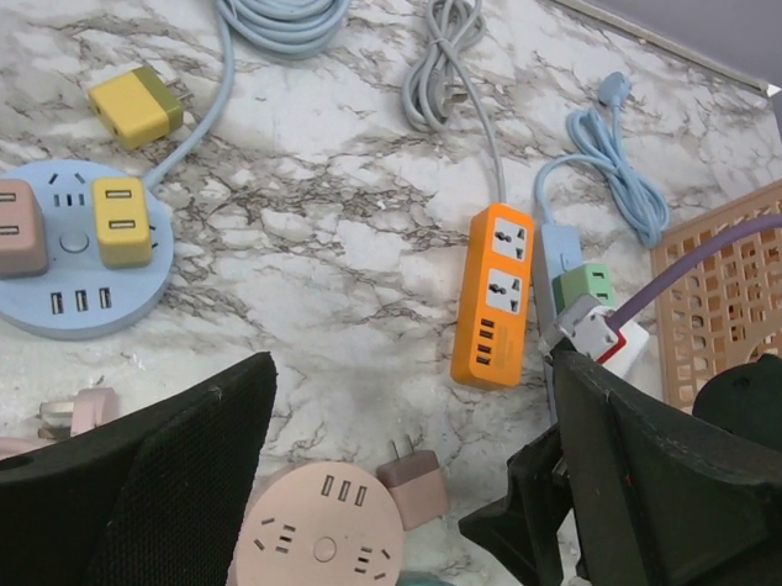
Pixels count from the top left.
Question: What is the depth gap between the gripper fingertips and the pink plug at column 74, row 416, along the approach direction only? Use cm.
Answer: 5.6 cm.

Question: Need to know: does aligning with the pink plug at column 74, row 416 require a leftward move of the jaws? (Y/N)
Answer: Y.

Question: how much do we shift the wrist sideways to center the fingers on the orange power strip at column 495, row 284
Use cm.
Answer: Right: 5.5 cm.

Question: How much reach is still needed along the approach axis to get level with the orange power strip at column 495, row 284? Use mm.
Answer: 214 mm.

